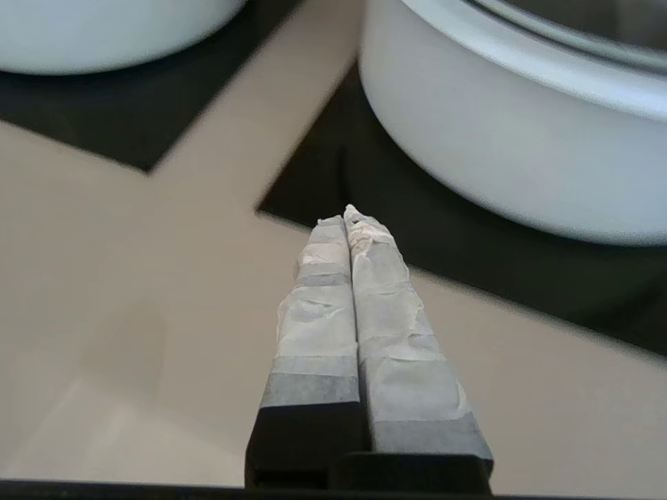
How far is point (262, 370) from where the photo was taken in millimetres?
241

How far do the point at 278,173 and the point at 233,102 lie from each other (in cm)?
8.7

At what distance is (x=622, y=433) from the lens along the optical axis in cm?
22.9

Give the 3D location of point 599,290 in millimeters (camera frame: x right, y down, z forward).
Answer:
(157, 24, 271)

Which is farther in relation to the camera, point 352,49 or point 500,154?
point 352,49

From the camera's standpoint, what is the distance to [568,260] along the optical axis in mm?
281

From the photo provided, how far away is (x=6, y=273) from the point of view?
0.268m

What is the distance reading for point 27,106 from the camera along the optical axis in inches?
13.56

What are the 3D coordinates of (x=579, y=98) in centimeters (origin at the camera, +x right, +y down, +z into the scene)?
(11.2, -6.9, 20.9)

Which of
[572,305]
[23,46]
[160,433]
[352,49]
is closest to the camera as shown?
[160,433]

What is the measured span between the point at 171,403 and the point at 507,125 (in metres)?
0.228

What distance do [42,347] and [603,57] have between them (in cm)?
32.4

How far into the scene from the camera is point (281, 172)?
0.315 metres

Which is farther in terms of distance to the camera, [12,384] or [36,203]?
[36,203]

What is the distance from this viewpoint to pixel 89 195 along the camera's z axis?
30.2cm

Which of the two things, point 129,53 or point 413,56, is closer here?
point 413,56

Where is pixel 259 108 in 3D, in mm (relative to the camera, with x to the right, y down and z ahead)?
(-59, -112, 352)

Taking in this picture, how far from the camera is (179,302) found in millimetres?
261

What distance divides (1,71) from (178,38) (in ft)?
0.509

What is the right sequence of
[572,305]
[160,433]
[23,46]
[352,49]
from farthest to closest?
1. [352,49]
2. [23,46]
3. [572,305]
4. [160,433]

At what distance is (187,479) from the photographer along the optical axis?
8.30 inches

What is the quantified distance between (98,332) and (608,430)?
0.277 metres

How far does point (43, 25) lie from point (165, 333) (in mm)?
249
